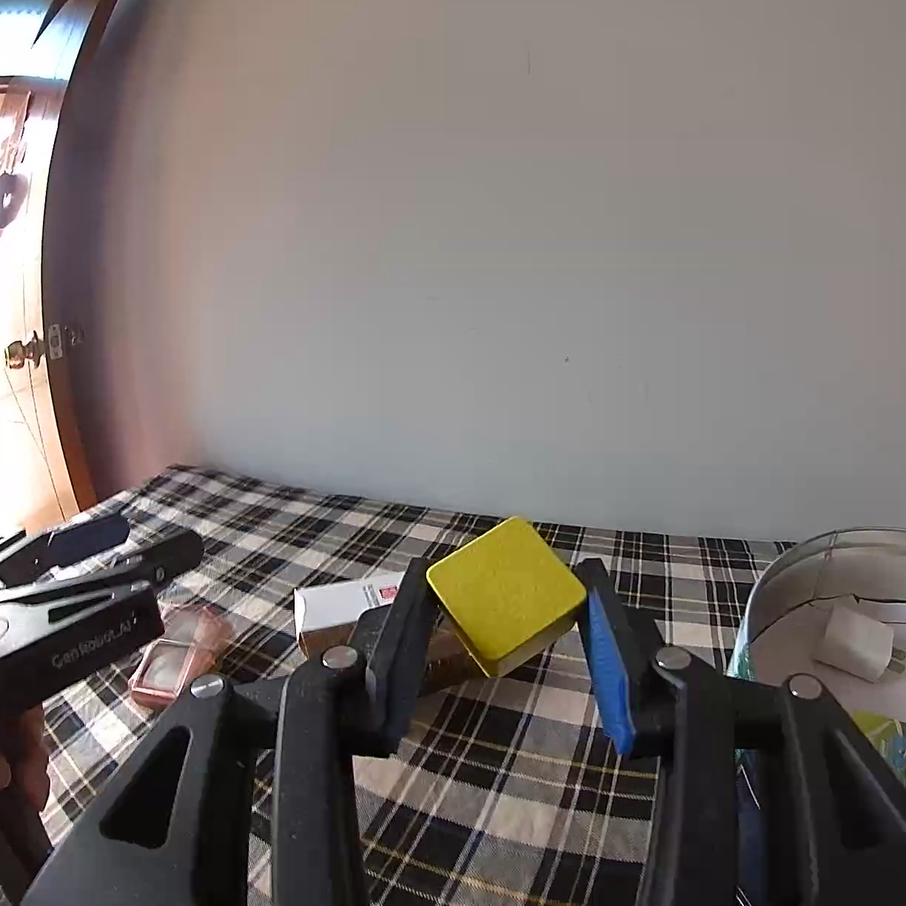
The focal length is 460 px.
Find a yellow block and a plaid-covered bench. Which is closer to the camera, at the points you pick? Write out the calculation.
Yellow block: pixel (507, 595), depth ~ 9.9 cm
Plaid-covered bench: pixel (498, 759), depth ~ 16.8 cm
Depths: 9.9 < 16.8
Answer: yellow block
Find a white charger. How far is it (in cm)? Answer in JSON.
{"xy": [861, 642], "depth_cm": 17.3}
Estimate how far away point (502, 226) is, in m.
0.332
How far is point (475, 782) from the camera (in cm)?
15.5
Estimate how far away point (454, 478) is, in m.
0.407
